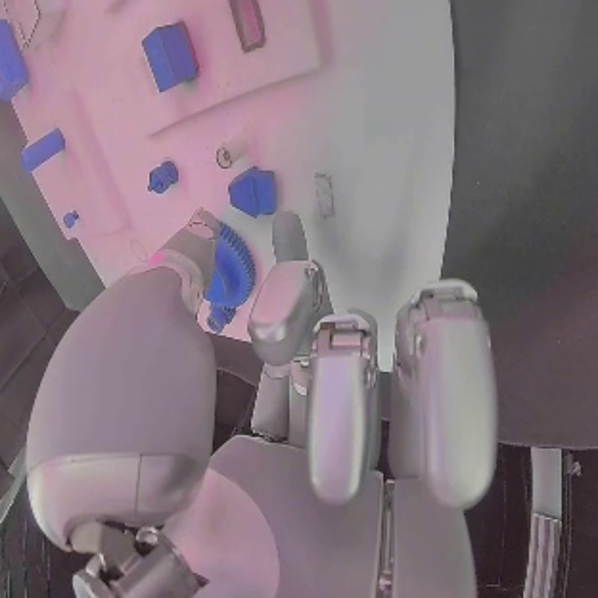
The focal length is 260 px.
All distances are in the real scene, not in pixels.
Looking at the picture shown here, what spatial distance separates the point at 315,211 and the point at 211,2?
9.7 centimetres

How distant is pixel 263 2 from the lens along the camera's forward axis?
0.08 metres

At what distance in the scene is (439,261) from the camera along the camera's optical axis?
0.416 ft

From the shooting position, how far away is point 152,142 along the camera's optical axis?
140 mm

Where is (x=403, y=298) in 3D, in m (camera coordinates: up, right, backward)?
(0.000, 0.062, -0.149)

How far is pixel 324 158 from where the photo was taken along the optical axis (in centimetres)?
11.8

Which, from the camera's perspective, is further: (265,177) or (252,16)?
(265,177)

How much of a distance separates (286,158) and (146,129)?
8.9 centimetres

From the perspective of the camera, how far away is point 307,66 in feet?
0.29

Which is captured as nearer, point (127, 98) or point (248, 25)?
point (248, 25)

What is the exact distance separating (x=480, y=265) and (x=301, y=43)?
12.4 cm

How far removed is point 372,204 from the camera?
0.12 metres

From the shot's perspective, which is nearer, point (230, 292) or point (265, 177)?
point (265, 177)

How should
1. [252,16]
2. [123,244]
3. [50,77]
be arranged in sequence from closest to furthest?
[252,16] < [50,77] < [123,244]

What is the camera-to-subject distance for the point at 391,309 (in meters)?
0.16

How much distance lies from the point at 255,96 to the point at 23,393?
1.29m

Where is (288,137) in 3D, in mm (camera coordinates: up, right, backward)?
(63, -3, -117)

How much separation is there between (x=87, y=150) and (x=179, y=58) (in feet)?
0.42

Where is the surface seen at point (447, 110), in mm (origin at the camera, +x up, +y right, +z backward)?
(60, 64, -89)

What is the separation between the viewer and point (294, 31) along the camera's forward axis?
8.2cm

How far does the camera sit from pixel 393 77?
0.09 m

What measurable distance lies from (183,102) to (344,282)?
0.12 meters

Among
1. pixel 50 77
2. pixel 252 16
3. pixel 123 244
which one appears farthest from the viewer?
pixel 123 244
